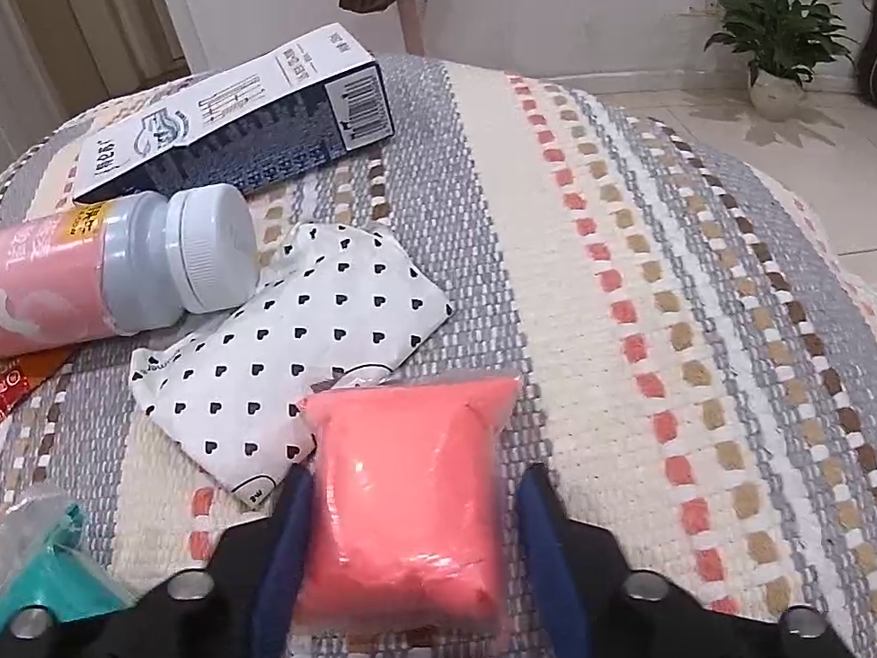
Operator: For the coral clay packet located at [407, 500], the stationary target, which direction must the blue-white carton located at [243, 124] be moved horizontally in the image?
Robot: right
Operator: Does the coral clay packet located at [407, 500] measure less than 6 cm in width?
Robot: yes
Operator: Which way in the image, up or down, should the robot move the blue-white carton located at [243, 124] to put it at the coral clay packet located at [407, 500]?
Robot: down
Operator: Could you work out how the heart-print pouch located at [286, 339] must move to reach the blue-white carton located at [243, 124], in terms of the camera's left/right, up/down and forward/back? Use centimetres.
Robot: left: 3.1 / up: 8.3 / forward: 4.1
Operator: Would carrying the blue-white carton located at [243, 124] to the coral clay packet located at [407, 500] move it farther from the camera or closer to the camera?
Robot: closer
